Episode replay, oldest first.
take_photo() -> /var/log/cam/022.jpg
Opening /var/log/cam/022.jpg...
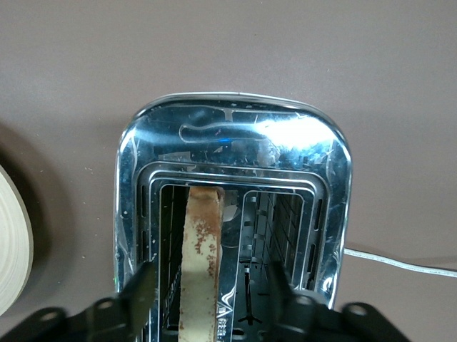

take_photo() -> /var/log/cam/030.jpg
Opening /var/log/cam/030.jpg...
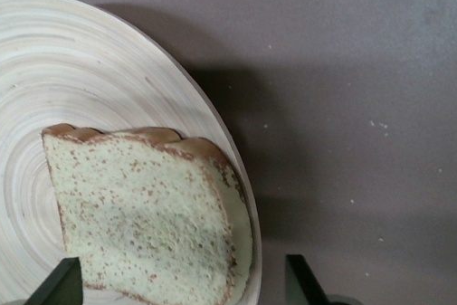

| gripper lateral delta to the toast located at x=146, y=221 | 0.9 inches left. |
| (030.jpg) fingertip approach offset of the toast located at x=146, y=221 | 1.8 inches. |
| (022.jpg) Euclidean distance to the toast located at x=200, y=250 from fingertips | 1.3 inches. |
